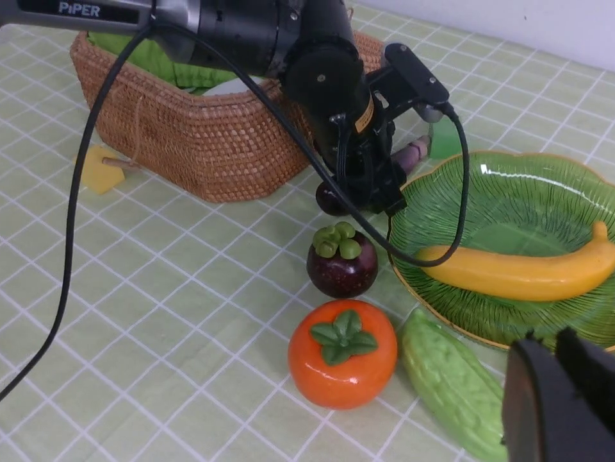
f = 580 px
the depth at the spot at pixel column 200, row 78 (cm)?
71.2
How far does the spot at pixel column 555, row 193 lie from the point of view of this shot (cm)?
58.4
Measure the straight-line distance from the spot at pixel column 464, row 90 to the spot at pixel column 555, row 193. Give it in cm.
23.8
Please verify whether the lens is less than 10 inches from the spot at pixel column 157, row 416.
no
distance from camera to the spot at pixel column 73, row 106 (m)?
0.771
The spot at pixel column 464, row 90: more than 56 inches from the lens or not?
no
